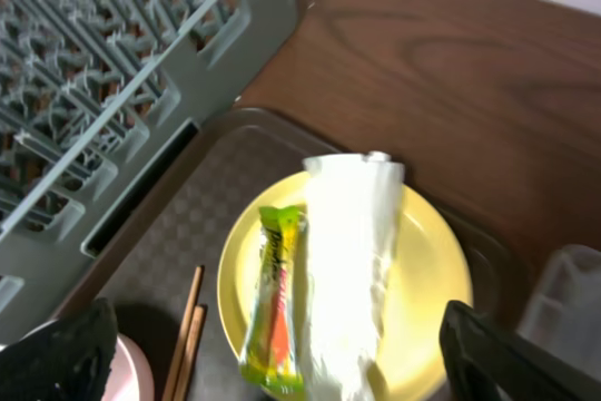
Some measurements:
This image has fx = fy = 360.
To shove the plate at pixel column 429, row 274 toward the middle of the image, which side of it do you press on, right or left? right
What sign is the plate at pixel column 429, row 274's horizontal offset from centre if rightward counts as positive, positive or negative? positive
